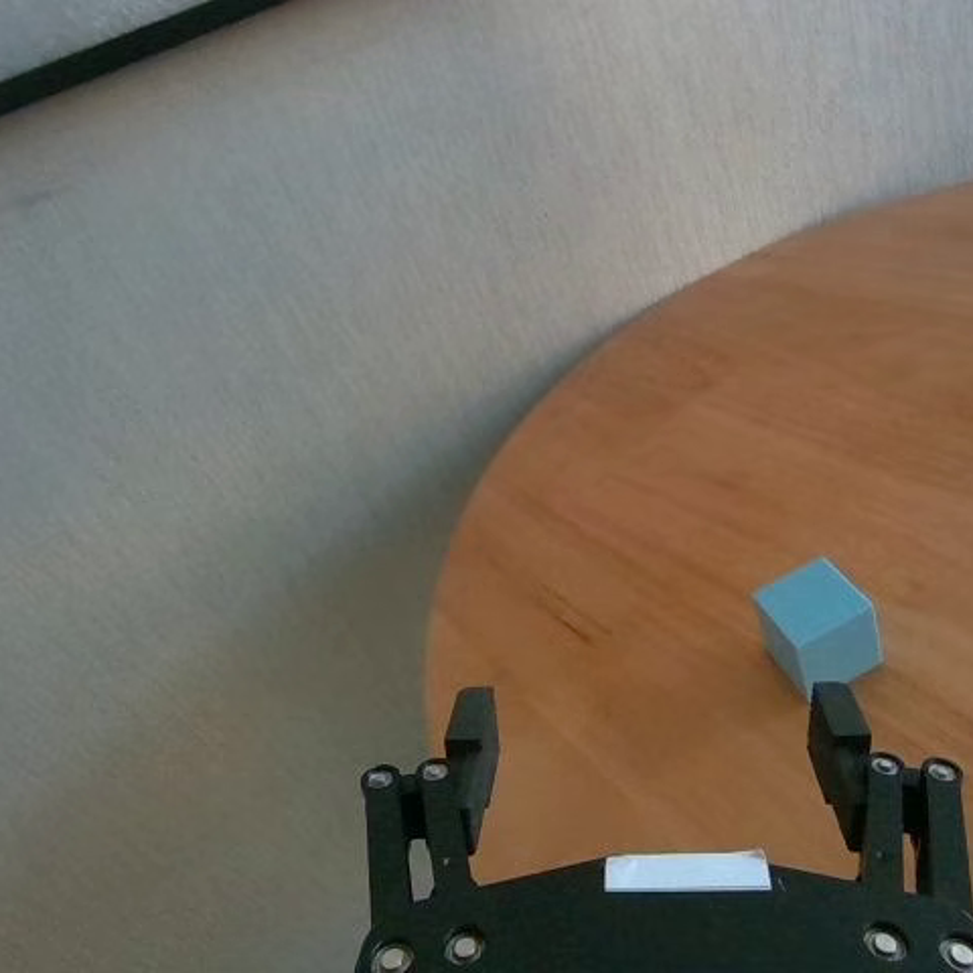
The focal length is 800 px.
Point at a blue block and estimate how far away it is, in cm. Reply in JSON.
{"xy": [815, 627], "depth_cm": 25.9}
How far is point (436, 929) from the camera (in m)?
0.100
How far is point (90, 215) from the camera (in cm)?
40.8
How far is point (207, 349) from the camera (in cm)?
46.2
